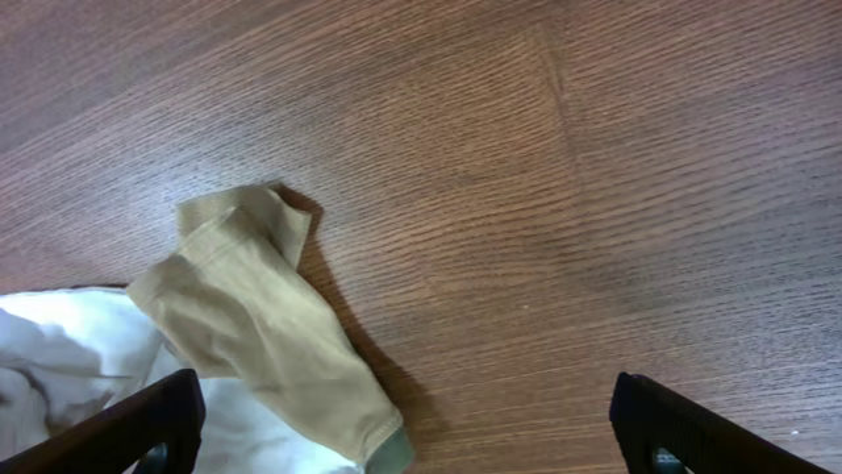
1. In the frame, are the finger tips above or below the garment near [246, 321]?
Below
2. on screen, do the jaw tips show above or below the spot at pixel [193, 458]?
Above
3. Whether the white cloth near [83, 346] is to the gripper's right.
Nope
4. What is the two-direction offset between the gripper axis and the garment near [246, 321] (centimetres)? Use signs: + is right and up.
-8.4, -5.3
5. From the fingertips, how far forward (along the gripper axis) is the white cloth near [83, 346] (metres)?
0.125
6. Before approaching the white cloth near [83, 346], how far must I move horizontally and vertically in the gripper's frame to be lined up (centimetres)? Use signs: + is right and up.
-19.6, -9.1
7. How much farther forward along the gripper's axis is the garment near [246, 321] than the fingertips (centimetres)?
9.9
